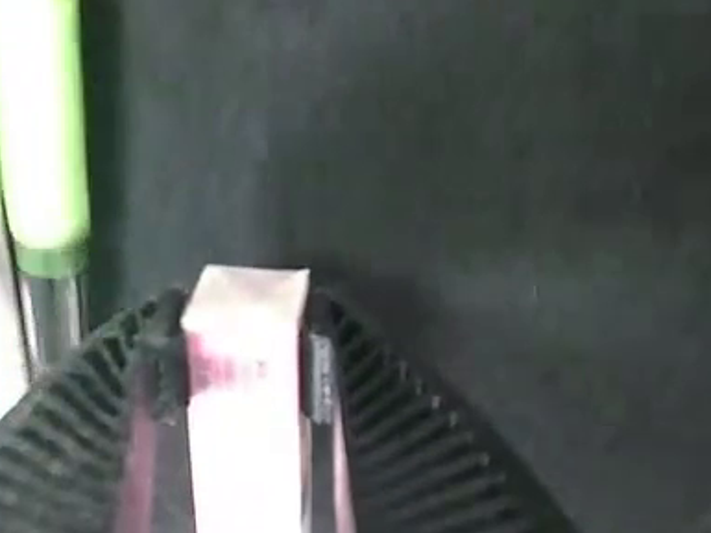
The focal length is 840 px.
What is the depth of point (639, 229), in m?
0.14
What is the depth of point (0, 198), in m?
0.14
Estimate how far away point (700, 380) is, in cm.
15.1
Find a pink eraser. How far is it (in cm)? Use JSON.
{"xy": [242, 319], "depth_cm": 12.5}
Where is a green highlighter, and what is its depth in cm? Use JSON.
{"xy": [28, 6], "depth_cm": 11.6}
